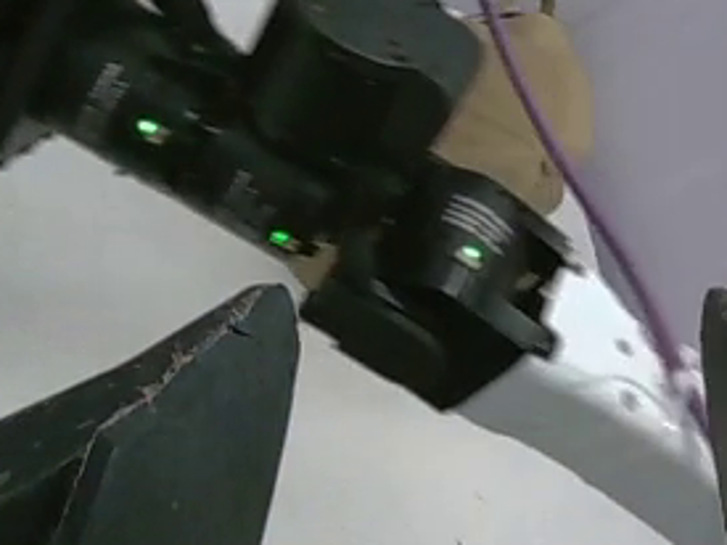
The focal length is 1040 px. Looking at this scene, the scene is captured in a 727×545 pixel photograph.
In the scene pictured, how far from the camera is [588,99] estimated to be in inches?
28.60

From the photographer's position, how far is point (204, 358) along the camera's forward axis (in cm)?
11.6

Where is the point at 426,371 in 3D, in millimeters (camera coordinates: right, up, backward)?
(24, -35, -380)

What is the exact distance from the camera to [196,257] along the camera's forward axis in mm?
769

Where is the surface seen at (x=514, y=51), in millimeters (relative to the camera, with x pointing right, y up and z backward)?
(103, 151, -698)

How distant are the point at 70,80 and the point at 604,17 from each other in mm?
916

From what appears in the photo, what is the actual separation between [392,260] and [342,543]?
416 mm

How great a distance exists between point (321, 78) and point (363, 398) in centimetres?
50.3

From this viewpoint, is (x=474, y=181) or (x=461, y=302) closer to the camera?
(x=461, y=302)

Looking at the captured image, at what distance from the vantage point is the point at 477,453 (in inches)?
33.79

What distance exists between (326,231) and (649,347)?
0.453 ft

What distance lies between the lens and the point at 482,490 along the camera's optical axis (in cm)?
84.4

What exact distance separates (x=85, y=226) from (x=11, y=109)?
364 mm

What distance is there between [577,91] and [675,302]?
411 millimetres

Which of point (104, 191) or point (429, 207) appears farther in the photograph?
point (104, 191)

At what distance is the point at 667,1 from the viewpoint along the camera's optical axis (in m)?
1.097

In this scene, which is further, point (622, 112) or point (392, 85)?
point (622, 112)

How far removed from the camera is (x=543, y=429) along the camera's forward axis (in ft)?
1.318

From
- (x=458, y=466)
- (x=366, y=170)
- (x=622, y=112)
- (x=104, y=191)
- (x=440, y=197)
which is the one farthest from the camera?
(x=622, y=112)

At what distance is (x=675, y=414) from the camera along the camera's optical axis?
0.396 metres

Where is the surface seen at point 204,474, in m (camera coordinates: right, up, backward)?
(-0.016, -0.021, -0.116)

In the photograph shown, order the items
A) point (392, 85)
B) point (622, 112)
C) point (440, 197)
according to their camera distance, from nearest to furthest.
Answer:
point (392, 85) → point (440, 197) → point (622, 112)

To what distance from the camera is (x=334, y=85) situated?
331 mm
